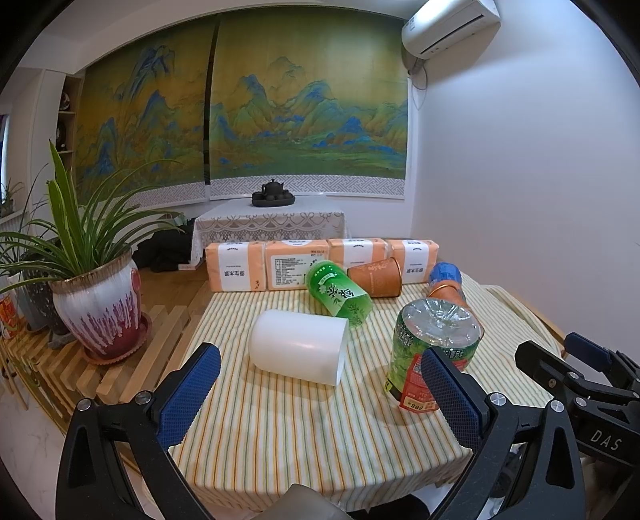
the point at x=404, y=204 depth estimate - 1.842 m
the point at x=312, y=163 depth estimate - 1.646 m
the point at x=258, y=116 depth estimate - 1.448 m
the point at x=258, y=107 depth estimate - 1.416 m
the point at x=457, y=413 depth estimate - 0.067 m
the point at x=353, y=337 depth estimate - 0.336 m
